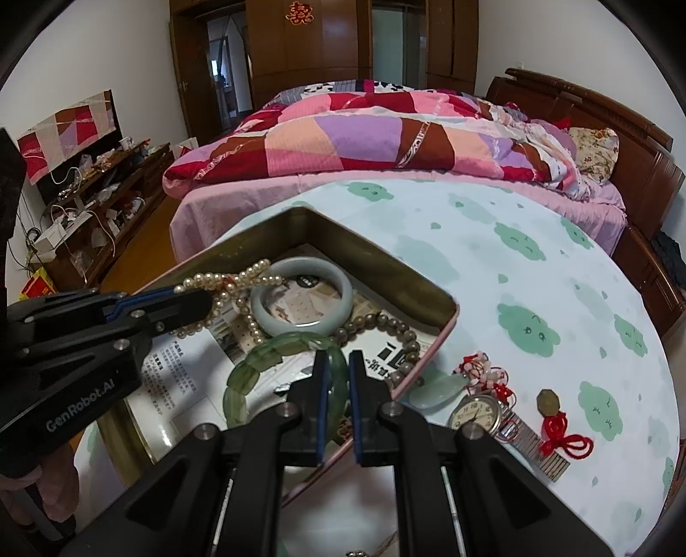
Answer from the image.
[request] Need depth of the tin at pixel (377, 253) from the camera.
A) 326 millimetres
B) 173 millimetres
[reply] B
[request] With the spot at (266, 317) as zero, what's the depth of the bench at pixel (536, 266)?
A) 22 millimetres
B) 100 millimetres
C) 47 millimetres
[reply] C
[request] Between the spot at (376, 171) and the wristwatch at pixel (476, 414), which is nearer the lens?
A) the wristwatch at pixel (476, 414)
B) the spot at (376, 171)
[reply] A
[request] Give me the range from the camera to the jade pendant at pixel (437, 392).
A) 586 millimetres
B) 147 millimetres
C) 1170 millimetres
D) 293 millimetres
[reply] B
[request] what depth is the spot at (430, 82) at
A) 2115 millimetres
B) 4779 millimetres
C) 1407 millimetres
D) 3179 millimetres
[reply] A
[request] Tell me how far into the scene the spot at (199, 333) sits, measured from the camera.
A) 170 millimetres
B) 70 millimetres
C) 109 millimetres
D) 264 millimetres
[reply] A
